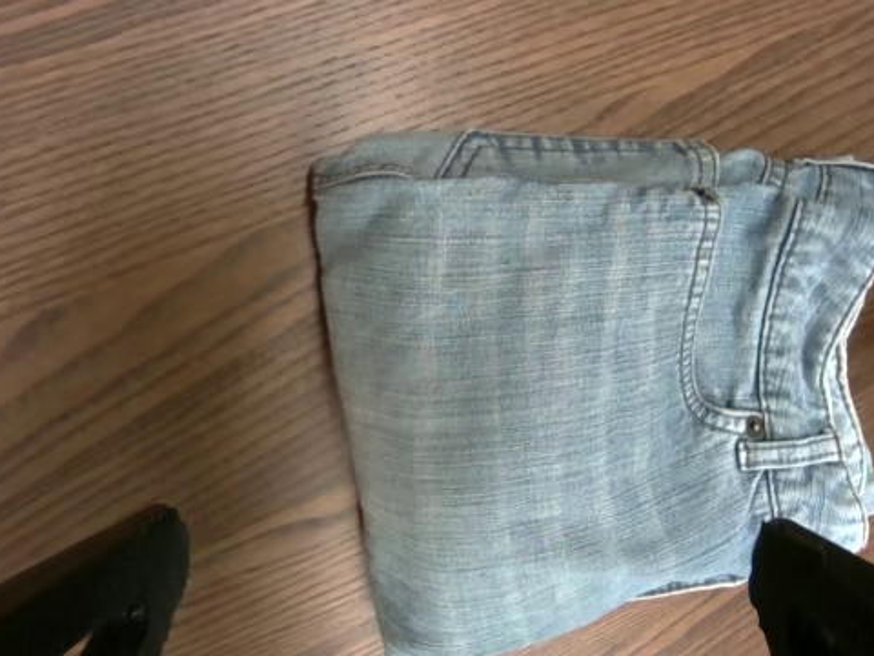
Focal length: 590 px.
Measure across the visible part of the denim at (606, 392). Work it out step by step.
Actual span ≈ 22.8 cm
Endpoints: (341, 392), (847, 392)
Span in the image = 847 − 341 = 506 px
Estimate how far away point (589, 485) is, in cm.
24.4
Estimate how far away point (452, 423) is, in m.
0.23
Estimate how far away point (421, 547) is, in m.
0.24
